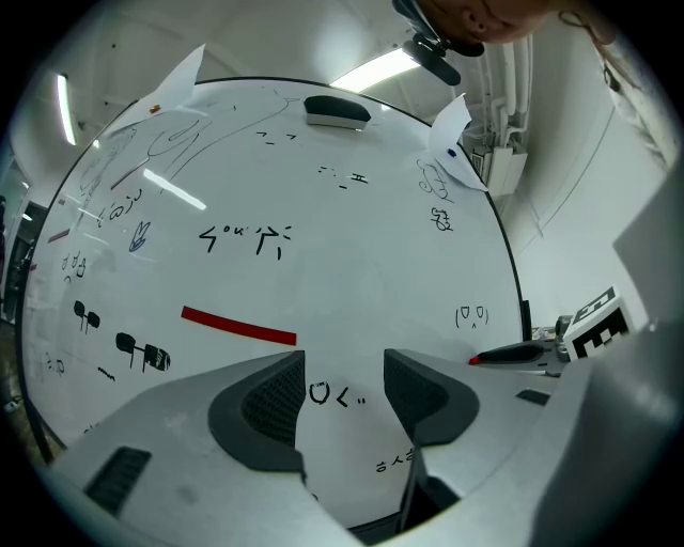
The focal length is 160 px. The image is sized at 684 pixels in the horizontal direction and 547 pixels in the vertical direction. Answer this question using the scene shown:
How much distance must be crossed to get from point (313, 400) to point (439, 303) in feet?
0.58

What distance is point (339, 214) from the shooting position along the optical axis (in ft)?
0.58

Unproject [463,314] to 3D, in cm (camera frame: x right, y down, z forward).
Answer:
(16.9, 5.9, 19.4)

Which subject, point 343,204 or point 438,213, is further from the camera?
point 438,213

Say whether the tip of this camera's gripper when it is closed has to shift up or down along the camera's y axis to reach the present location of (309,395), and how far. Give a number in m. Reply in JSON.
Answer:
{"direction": "down", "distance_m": 0.055}

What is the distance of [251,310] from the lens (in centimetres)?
12.6

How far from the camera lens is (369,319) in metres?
0.15

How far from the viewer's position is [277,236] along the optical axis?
0.15 metres

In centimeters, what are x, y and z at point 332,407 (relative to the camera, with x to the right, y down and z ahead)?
(-1.0, 12.3, 12.2)

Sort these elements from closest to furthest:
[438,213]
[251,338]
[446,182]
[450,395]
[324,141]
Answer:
1. [450,395]
2. [251,338]
3. [324,141]
4. [438,213]
5. [446,182]

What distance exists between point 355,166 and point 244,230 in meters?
0.17

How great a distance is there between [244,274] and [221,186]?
11.2 centimetres

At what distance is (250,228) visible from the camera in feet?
0.47

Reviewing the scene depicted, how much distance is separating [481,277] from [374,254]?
0.700ft

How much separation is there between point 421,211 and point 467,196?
0.20 meters

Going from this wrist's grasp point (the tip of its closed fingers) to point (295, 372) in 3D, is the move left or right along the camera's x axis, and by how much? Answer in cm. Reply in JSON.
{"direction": "left", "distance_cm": 3.5}

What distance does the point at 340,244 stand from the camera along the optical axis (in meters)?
0.17

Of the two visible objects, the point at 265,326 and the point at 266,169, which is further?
the point at 266,169

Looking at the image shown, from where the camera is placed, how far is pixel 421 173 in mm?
256

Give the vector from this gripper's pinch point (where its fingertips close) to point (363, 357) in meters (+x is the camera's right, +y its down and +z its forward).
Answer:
(0.011, 0.027, 0.033)

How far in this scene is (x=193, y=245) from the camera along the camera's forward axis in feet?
0.40

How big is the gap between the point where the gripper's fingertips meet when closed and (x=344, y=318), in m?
0.04

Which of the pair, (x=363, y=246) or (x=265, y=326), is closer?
(x=265, y=326)

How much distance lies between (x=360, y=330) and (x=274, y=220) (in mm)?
140

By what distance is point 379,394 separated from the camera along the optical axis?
13.6 cm

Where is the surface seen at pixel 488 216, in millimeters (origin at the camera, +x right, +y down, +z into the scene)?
(363, -142, 311)

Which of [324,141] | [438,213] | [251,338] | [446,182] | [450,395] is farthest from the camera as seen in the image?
[446,182]
